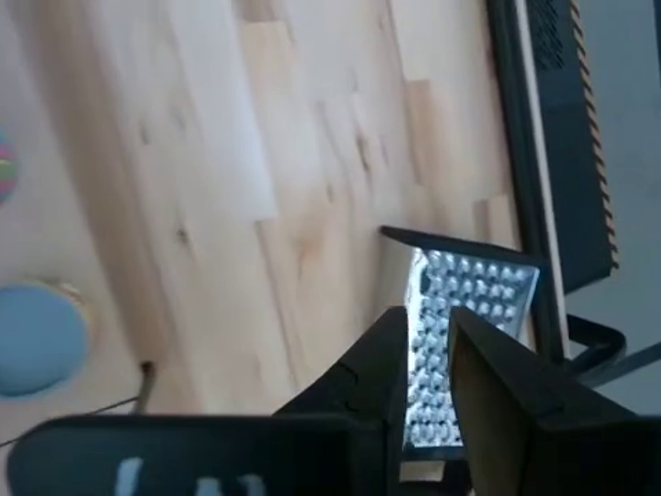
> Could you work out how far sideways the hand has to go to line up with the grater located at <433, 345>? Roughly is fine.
25 millimetres to the right
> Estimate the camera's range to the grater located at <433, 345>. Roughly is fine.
354 millimetres
